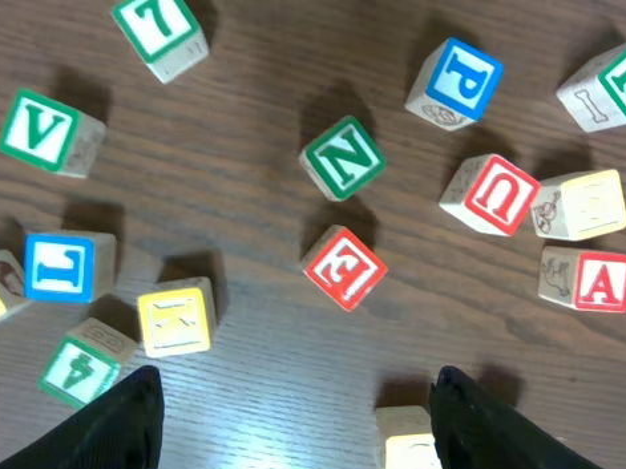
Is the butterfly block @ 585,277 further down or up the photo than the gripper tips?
up
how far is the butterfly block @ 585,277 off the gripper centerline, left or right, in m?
0.15 meters to the right
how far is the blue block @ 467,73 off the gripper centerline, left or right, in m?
0.08 meters to the right
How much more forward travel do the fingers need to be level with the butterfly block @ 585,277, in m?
0.11 meters
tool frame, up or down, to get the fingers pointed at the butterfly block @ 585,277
down
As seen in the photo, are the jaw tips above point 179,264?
no
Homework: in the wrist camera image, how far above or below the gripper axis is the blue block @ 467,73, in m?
0.05 meters up
